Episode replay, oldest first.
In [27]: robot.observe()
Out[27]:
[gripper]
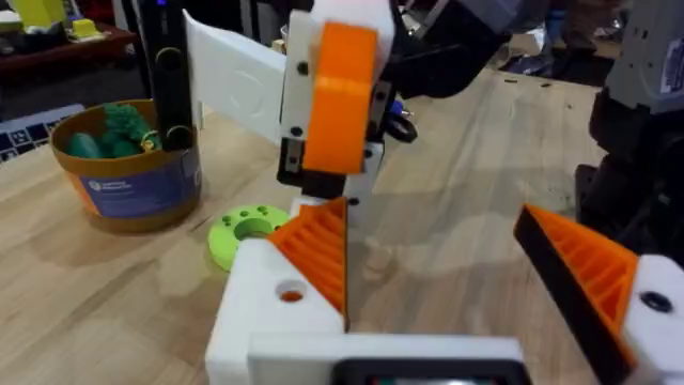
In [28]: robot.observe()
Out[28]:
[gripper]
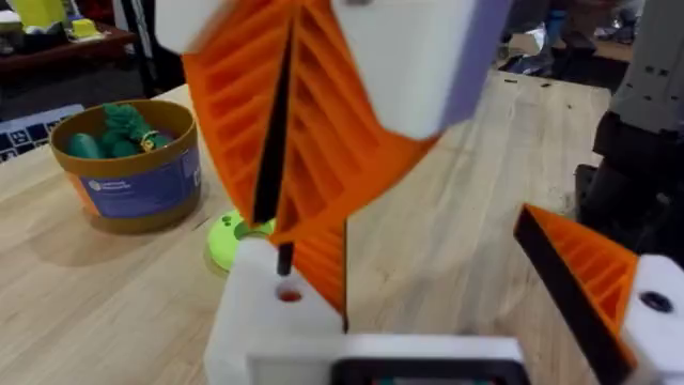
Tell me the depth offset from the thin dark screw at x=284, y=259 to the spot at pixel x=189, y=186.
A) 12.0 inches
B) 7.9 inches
A
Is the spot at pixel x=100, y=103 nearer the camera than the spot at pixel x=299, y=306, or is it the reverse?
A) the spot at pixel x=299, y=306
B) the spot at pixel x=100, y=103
A
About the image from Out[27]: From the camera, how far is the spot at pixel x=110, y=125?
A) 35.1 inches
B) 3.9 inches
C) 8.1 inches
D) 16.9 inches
D
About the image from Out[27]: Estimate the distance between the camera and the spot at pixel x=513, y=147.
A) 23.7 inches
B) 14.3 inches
A
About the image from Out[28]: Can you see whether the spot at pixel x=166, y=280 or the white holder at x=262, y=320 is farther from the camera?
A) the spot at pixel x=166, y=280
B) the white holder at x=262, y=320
A
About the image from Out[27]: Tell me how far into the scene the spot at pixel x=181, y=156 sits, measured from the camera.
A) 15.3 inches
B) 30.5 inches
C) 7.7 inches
A
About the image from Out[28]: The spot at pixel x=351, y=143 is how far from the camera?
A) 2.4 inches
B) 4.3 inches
B
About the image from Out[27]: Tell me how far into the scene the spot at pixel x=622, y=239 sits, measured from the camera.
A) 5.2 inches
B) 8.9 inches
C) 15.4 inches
C
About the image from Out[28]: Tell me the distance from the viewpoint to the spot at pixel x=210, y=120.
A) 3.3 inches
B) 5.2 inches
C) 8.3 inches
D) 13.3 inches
B
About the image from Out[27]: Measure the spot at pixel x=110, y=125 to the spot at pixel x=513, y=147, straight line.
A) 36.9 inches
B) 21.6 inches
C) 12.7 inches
B
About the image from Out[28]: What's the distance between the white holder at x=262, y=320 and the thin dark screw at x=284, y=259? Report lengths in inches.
0.8 inches.
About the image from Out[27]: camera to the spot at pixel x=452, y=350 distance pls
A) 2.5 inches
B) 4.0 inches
B
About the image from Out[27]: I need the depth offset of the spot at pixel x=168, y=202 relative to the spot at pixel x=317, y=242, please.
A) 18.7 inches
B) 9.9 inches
B
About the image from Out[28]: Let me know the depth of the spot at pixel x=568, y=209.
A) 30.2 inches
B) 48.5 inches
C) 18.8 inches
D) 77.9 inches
C
